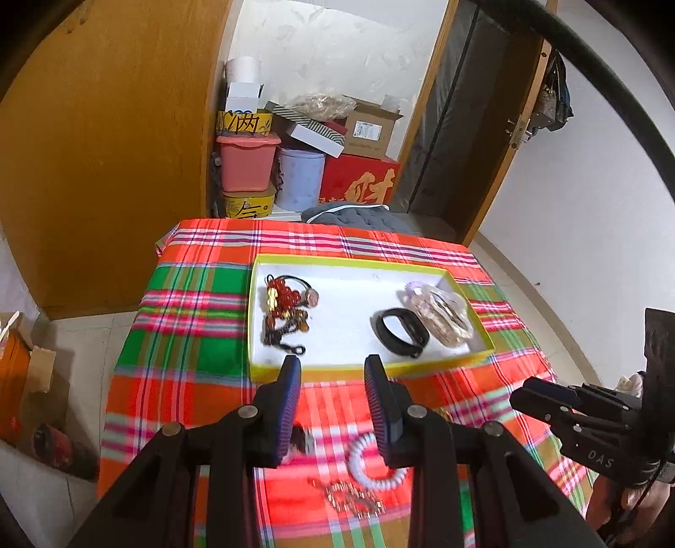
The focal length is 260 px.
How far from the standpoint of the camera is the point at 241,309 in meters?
0.27

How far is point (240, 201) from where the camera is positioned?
841 millimetres

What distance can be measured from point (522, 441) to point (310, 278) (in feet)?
1.13

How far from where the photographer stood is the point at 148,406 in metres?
0.17

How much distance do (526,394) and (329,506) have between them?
17.5 centimetres

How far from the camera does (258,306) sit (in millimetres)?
279

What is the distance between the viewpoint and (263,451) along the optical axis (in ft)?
0.21

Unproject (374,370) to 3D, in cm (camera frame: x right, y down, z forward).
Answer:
(1.7, 3.2, 10.5)

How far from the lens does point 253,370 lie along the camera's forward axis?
0.20m

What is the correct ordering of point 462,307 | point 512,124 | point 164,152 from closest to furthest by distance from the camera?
point 462,307 → point 164,152 → point 512,124

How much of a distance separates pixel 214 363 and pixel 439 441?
0.699ft

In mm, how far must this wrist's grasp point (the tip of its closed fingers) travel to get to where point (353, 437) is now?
114

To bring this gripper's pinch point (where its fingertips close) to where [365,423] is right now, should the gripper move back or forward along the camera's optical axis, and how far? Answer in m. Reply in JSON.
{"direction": "forward", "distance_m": 0.082}

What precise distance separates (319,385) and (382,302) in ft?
0.48

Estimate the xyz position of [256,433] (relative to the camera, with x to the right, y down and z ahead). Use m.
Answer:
(-0.025, 0.044, 0.071)

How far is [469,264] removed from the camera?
1.567ft

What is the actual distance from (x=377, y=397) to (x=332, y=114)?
1006 millimetres

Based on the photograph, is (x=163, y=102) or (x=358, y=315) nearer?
(x=358, y=315)

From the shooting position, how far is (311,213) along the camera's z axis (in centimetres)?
97.9

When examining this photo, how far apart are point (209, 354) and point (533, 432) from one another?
394mm

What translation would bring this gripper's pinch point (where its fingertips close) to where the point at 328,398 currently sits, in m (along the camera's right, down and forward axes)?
(-0.005, 0.060, 0.093)

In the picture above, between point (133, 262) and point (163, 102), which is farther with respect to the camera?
point (133, 262)

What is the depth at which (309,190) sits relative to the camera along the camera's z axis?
98.6 cm

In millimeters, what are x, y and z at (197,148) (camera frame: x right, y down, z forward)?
(-331, -351, 487)

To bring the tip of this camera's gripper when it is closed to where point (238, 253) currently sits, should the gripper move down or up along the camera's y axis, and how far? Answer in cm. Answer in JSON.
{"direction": "up", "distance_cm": 9.2}

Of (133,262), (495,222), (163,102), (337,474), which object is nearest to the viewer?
(337,474)
